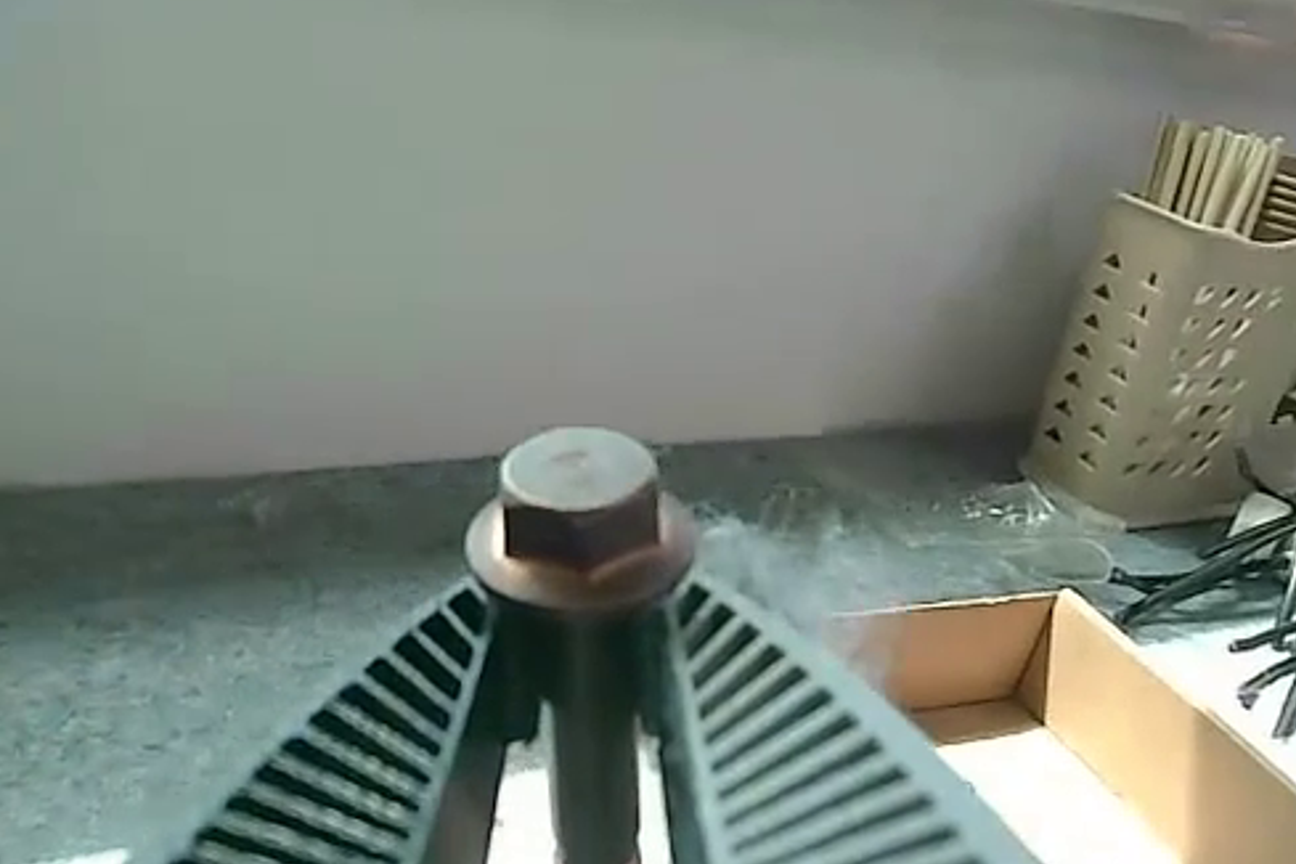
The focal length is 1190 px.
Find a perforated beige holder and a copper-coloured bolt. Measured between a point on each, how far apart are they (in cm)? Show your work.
Perforated beige holder: pixel (1207, 324), depth ≈ 54.4 cm
Copper-coloured bolt: pixel (587, 695), depth ≈ 11.4 cm
Gap across the image ≈ 28.0 cm
Depth gap = 54.4 - 11.4 = 43.0 cm
Straight-line distance = sqrt(gap across the image^2 + depth gap^2) = sqrt(28.0^2 + 43.0^2) = 51.3 cm
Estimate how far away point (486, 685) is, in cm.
11.1
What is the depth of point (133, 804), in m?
0.336
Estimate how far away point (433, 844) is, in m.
0.091
